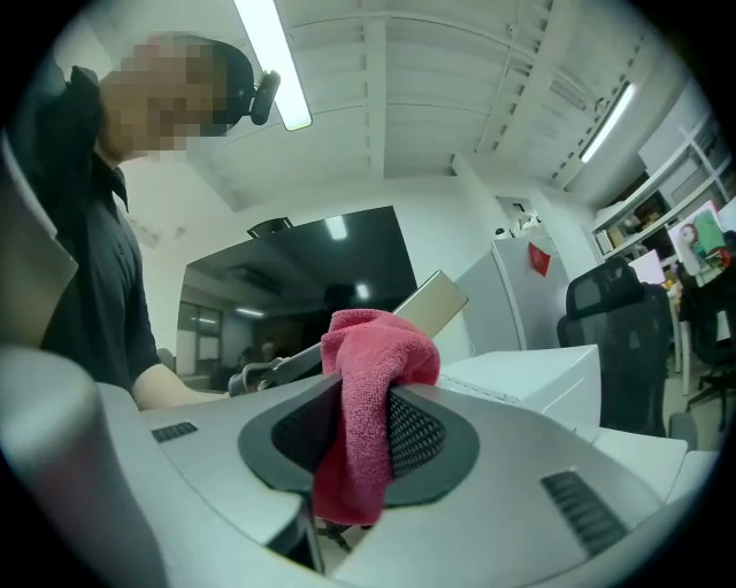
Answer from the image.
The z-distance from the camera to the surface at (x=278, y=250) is 71 centimeters.
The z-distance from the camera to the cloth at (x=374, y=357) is 9 centimeters.
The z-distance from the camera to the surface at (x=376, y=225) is 70 centimeters.
